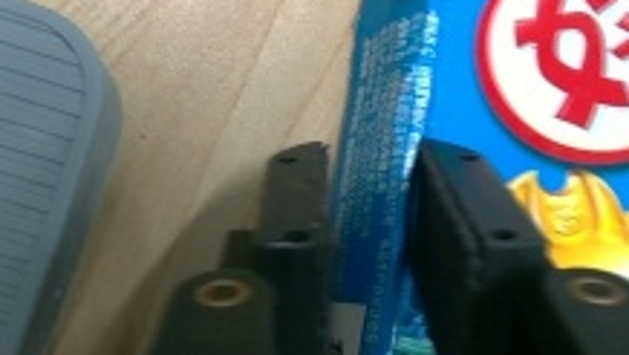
Is pixel (x=509, y=339) more in the foreground than pixel (x=292, y=24)? Return a boolean. Answer: true
Tell me how far into the scene pixel (x=177, y=252) sits, measured from the camera. Use a full sentence. Answer: The distance between the camera and pixel (x=177, y=252) comes out to 4.3 inches.
Depth of pixel (x=168, y=171) minus depth of pixel (x=474, y=275)? Use a full sentence. Answer: From the camera, pixel (x=168, y=171) is more distant than pixel (x=474, y=275) by 1.7 inches.
Where along the depth axis is pixel (x=491, y=269), counting from the camera? Use a full sentence. Answer: The z-distance from the camera to pixel (x=491, y=269) is 2.7 inches.
Is pixel (x=367, y=327) nearer than 1.6 inches to the camera or not? Return a boolean. Answer: false
